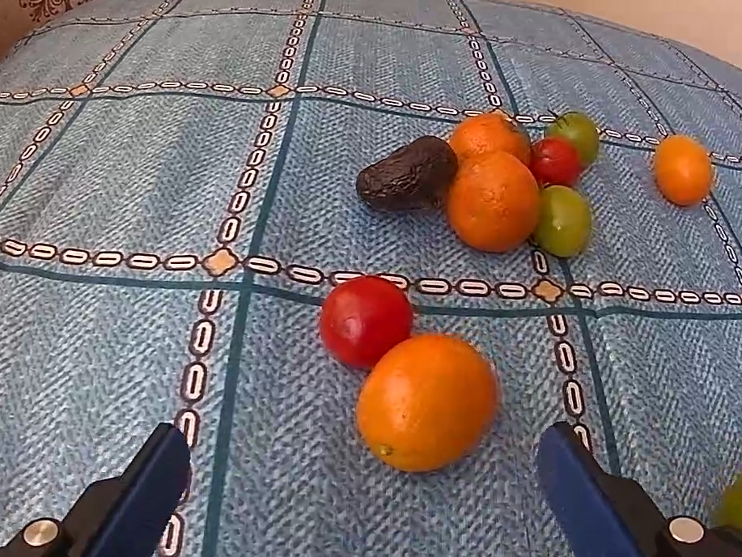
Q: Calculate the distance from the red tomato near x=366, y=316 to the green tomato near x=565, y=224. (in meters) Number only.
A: 0.098
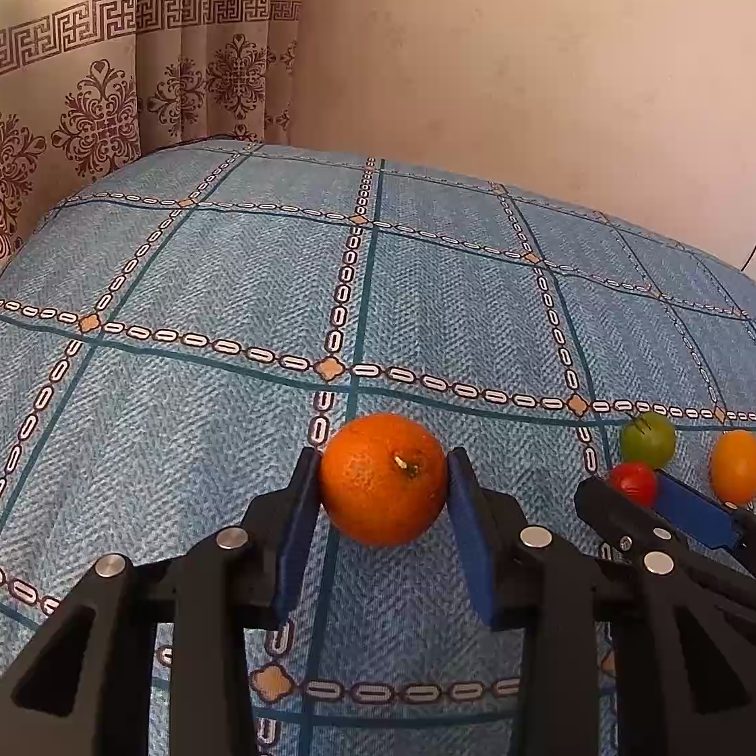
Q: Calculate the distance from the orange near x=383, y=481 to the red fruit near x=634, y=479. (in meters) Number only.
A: 0.119
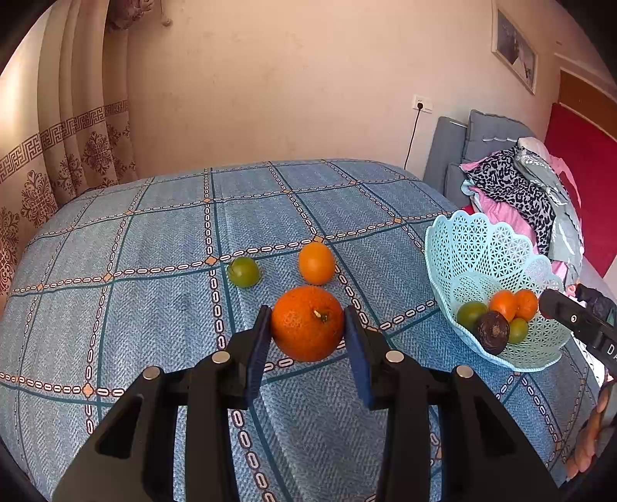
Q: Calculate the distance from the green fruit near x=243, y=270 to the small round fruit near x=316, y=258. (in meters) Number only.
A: 0.067
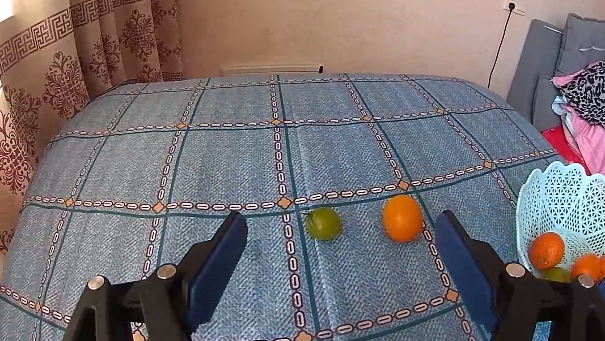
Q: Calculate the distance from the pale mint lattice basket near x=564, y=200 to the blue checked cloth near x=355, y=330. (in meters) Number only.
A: 0.279
